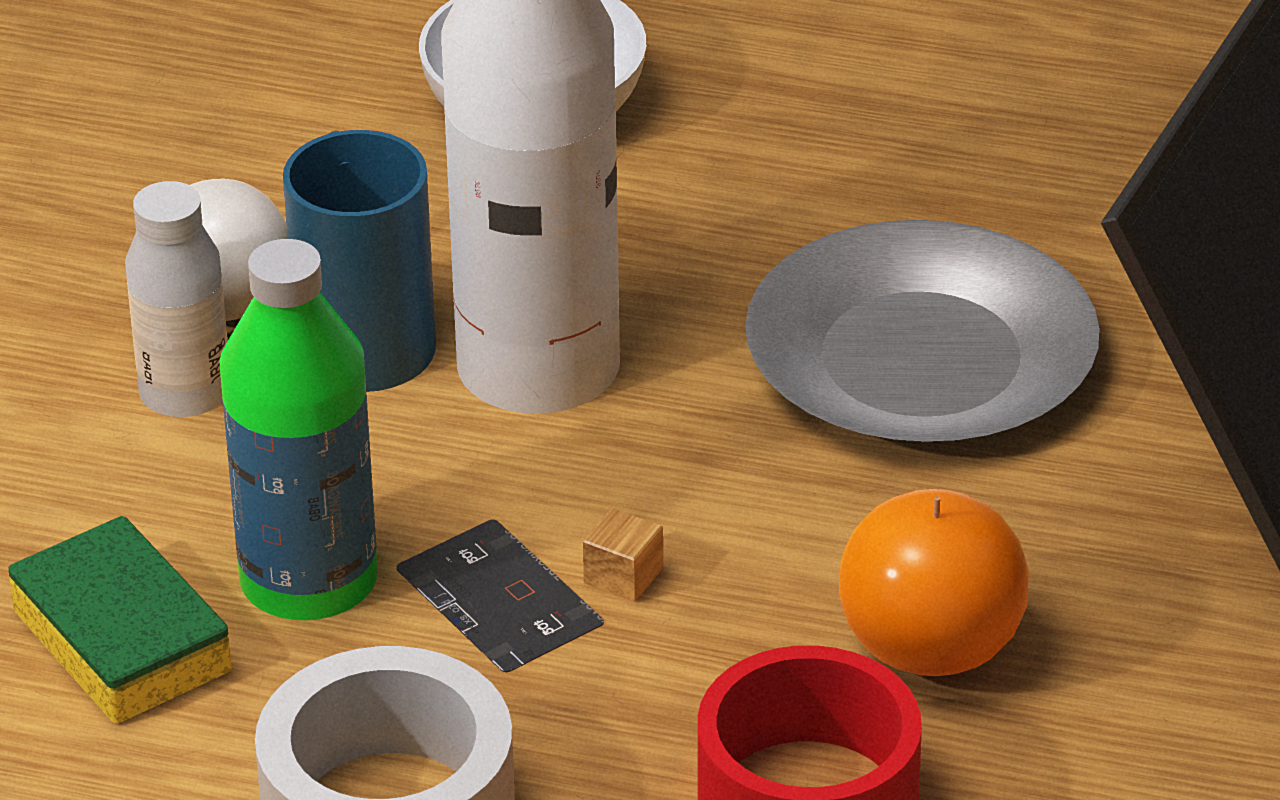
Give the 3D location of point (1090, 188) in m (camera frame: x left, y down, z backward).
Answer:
(-0.219, -0.103, -2.203)

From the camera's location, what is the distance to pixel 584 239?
79.61 inches

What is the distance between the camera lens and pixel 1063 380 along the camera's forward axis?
6.774ft

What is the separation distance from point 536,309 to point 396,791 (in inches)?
10.18

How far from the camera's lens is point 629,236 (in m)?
2.178

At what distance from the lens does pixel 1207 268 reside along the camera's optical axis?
193.1 cm

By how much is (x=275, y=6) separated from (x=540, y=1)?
0.410 m

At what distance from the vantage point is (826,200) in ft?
7.212

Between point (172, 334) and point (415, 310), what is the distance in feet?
0.370

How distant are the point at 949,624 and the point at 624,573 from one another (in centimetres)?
15.7

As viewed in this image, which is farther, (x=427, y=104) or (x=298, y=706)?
(x=427, y=104)

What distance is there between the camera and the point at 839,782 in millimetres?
1890

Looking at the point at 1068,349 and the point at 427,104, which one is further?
the point at 427,104

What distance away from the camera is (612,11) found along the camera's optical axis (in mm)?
2259

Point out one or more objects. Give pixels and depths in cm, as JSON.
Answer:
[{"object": "card", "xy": [500, 595], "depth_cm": 198.0}, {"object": "mug", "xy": [369, 243], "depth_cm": 203.5}]

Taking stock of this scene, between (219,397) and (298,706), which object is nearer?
(298,706)

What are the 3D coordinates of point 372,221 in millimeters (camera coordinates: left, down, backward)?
(120, -80, -2028)

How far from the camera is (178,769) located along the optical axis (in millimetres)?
1900
